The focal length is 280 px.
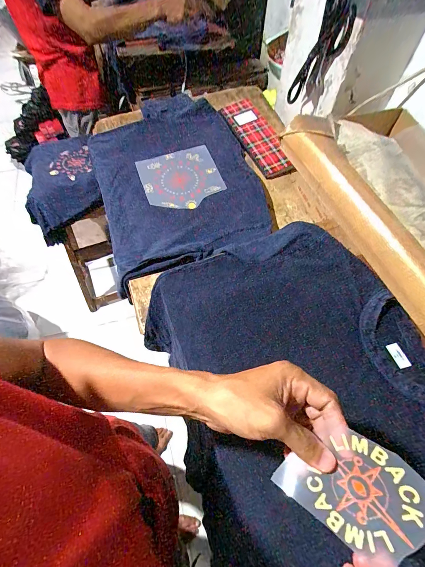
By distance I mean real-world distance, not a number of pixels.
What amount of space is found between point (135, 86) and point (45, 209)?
2.676 feet

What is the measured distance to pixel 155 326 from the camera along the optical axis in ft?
1.815

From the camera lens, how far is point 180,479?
1160 millimetres

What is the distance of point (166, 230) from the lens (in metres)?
0.773

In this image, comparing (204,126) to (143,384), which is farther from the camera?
(204,126)

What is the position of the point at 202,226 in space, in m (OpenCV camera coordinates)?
(-0.028, -0.152, 0.781)

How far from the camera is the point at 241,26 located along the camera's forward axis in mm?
1358

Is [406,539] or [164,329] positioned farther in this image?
[164,329]

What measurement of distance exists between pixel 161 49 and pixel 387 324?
53.48 inches

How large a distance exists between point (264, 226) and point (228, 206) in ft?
0.412

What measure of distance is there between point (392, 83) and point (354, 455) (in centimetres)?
89.8

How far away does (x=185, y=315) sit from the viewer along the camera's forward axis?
51.2 cm

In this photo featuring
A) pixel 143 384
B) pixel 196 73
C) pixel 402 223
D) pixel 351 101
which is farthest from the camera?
pixel 196 73

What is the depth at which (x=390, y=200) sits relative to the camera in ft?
0.627

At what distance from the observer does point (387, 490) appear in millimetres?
197

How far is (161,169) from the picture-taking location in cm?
86.5

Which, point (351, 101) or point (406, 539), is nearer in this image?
point (406, 539)

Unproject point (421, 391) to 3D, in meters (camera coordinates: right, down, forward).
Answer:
(0.284, 0.150, 0.394)

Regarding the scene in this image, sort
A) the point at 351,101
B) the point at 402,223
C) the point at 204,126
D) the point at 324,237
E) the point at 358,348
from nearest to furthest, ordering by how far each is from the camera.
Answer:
the point at 402,223
the point at 358,348
the point at 324,237
the point at 351,101
the point at 204,126

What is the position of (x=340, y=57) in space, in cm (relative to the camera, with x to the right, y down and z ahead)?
(29.6, -52.6, 70.8)

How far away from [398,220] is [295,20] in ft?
3.221

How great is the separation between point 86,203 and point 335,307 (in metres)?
0.933

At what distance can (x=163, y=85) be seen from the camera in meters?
1.417
